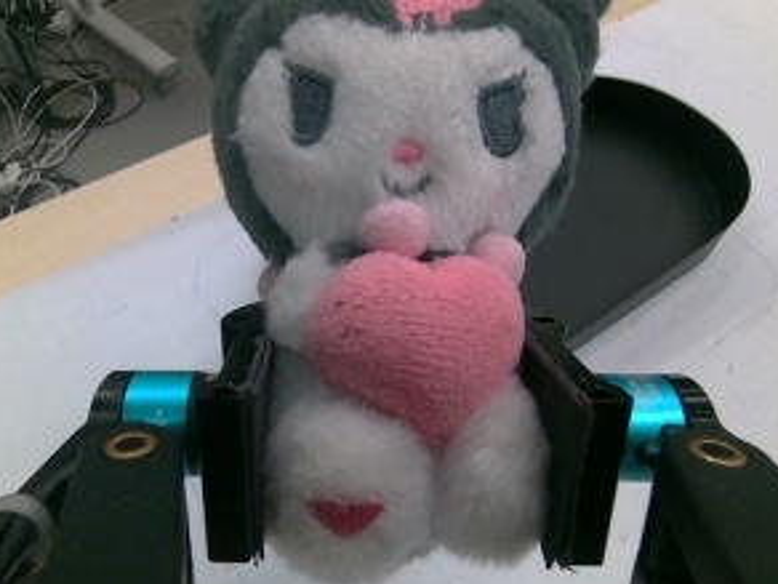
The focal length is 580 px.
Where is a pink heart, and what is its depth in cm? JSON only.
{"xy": [414, 329], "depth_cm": 6.8}
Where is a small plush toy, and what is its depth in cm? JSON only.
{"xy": [398, 105], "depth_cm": 6.7}
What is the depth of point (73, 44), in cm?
160.0
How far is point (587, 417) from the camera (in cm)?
7.1
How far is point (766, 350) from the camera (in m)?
0.298
